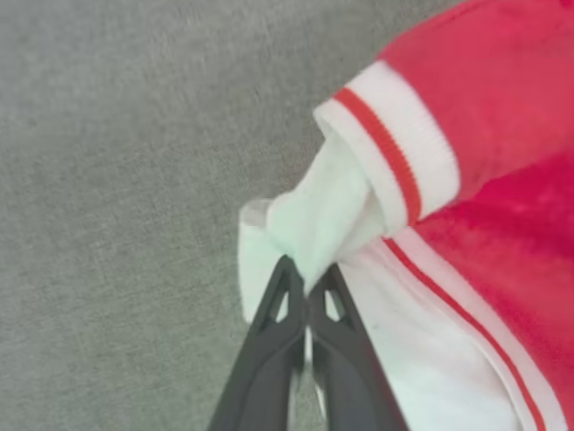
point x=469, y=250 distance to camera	14 cm
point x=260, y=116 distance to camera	18 cm
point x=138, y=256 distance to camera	19 cm
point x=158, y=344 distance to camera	19 cm
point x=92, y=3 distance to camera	20 cm
